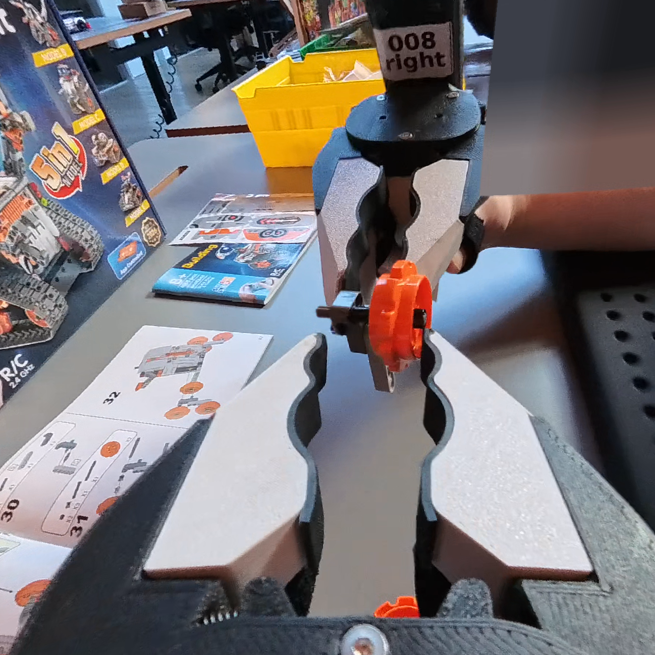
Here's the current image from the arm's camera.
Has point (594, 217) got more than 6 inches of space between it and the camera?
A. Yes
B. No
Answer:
A.
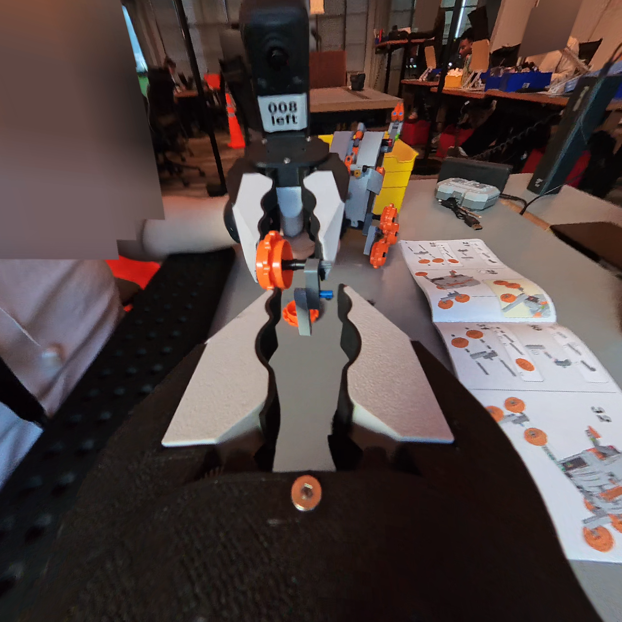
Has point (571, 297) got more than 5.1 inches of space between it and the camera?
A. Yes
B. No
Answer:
A.
